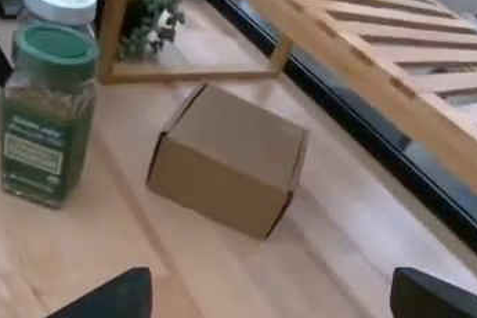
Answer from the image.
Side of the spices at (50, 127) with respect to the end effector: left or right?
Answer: Left, I think.
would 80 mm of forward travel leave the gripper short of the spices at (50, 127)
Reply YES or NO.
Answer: YES
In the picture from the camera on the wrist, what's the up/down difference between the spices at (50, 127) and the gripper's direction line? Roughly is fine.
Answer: A correction of 11 mm up.
